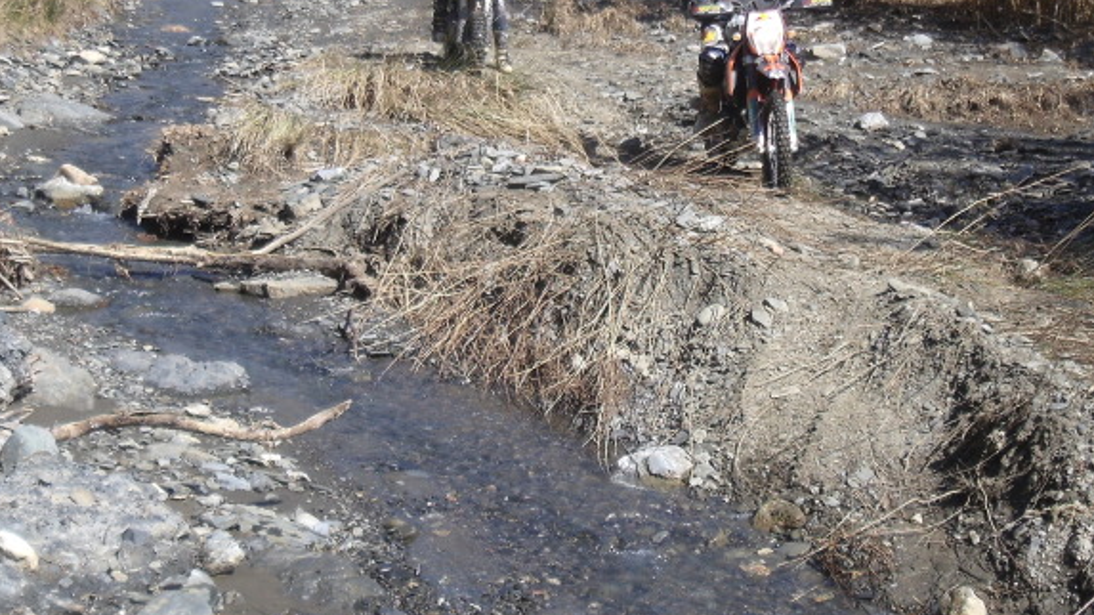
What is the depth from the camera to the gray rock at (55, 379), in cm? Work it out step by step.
Opposite edges: (24, 382), (95, 382)
Physical span parallel to the image plane ≈ 23.9 cm
Apparent span = 95 - 24 = 71 px
Focal length ≈ 1670 px
Depth = focal length * physical span / apparent span = 1670 * 23.9 / 71 = 562.2 cm
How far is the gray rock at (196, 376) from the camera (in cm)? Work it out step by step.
Opposite edges: (146, 370), (249, 383)
Physical span parallel to the image plane ≈ 37.2 cm
Apparent span = sqrt((249 - 146)^2 + (383 - 370)^2) = 104 px
Depth = focal length * physical span / apparent span = 1670 * 37.2 / 104 = 597.3 cm
